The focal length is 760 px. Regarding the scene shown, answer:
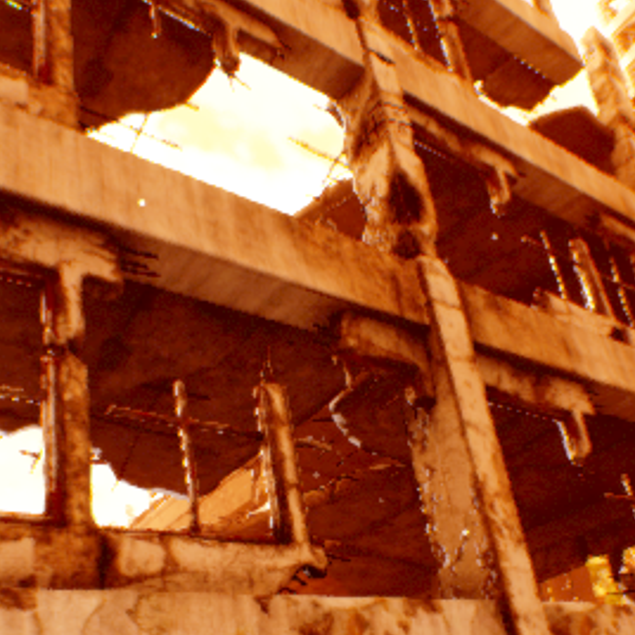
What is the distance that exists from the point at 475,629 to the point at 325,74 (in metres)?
5.53

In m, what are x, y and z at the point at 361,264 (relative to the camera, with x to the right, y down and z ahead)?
(0.36, -0.36, 6.31)

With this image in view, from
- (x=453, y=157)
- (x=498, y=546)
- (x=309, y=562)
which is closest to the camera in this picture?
(x=309, y=562)

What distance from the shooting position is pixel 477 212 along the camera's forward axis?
408 inches

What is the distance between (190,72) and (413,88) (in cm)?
229

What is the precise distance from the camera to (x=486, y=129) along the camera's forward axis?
925cm

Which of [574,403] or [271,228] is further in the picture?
[574,403]

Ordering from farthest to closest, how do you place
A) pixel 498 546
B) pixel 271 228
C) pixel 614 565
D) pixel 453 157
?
pixel 614 565 → pixel 453 157 → pixel 271 228 → pixel 498 546

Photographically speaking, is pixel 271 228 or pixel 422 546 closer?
pixel 271 228

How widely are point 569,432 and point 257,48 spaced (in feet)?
14.9

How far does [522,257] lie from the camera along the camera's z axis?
36.9ft

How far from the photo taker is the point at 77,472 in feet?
12.8

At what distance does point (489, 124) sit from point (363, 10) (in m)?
1.88

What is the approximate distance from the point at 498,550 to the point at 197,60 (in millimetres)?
5438

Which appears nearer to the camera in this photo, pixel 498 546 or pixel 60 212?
pixel 60 212

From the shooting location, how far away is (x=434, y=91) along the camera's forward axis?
350 inches

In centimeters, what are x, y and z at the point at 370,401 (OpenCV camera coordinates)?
(63, 103, 879)

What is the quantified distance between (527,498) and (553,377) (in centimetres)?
392

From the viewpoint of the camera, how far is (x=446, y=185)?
32.4 feet

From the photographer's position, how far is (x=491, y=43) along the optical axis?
40.3ft

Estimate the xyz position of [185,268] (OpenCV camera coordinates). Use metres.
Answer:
(-0.89, -0.28, 5.32)

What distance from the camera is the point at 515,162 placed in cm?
947

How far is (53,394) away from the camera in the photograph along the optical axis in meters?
4.14
